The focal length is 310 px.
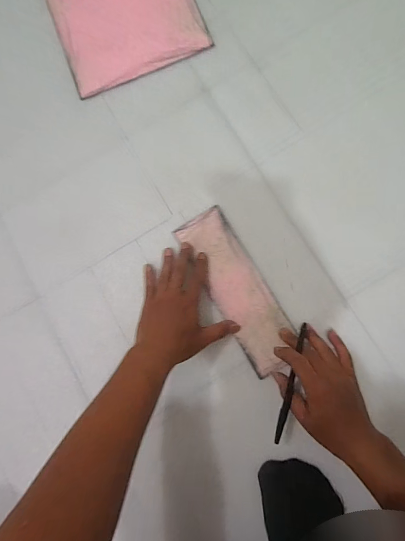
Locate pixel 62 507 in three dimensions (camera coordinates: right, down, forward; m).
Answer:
(-0.101, 0.172, 0.250)

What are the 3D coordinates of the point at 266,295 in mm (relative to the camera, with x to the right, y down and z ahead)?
(96, 35, 461)

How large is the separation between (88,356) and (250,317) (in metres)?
0.25

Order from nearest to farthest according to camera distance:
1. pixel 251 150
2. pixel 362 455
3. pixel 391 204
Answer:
pixel 362 455
pixel 391 204
pixel 251 150

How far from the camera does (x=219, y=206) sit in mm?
480

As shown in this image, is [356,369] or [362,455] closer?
[362,455]

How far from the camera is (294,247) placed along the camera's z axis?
1.497 feet

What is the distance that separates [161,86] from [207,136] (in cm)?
11.9

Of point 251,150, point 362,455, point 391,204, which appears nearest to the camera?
point 362,455

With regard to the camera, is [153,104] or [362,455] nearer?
[362,455]

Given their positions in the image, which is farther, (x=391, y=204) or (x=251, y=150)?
(x=251, y=150)

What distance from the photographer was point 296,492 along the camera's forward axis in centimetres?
43.0

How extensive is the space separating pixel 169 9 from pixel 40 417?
0.68 meters

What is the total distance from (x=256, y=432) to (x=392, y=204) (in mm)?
374

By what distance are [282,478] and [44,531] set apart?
0.31 meters

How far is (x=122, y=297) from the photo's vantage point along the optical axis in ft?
1.62

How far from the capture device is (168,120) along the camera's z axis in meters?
0.50

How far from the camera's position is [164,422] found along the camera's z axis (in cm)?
46.7

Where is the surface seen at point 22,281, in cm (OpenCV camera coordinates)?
(-28.2, 1.5, 51.9)

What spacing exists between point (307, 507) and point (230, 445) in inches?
4.77

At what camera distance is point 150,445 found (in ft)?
1.53

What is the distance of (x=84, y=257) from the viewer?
0.50m

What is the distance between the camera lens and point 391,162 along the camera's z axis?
1.393ft
